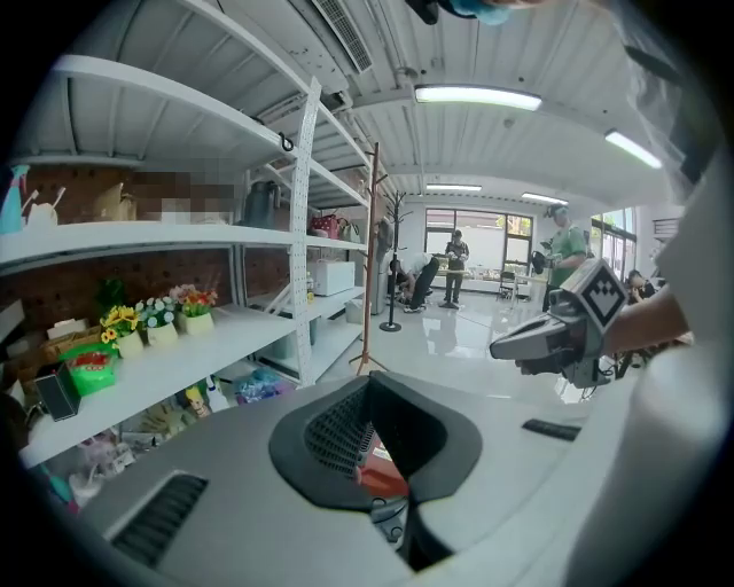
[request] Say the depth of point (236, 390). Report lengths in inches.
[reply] 29.7 in.
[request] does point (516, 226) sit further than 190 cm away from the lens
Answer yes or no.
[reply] Yes.
